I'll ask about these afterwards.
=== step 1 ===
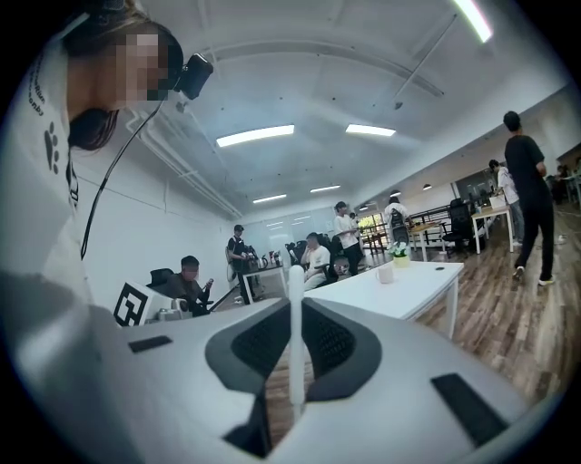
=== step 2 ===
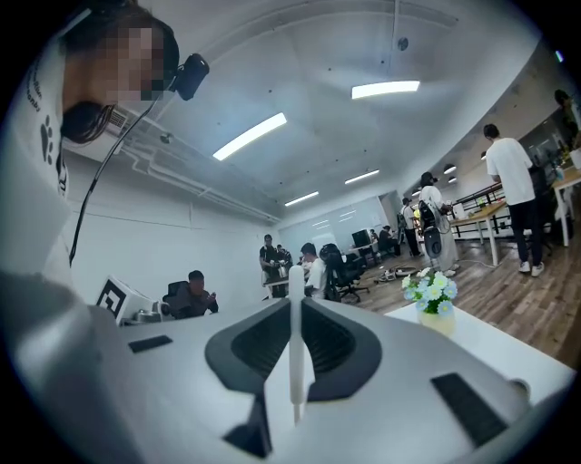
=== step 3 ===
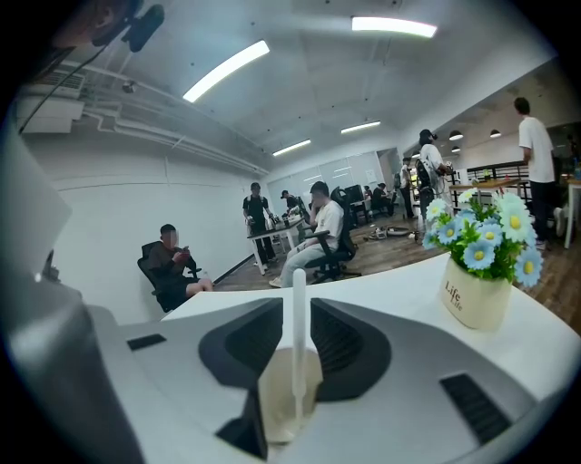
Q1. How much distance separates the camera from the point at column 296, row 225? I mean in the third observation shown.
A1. 2.21 meters

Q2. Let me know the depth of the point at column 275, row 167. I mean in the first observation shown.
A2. 4.33 meters

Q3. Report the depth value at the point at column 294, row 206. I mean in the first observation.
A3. 5.63 meters

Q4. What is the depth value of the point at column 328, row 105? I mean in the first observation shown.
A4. 2.25 meters

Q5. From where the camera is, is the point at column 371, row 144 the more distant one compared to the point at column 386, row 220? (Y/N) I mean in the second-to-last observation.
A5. N

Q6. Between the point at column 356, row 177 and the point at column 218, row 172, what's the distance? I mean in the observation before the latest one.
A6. 4.05 meters

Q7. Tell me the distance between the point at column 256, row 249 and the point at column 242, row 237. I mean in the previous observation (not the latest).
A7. 0.66 meters

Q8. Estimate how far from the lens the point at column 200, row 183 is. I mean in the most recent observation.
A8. 2.66 meters

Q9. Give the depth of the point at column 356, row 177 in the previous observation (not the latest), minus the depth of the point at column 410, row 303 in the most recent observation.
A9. 3.83 meters

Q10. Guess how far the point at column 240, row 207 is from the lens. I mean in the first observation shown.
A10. 5.42 meters

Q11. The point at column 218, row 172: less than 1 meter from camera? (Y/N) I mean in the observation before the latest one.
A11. N

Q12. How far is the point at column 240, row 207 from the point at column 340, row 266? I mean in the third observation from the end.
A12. 4.43 meters

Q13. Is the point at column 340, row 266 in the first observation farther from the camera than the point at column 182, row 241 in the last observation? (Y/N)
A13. Y

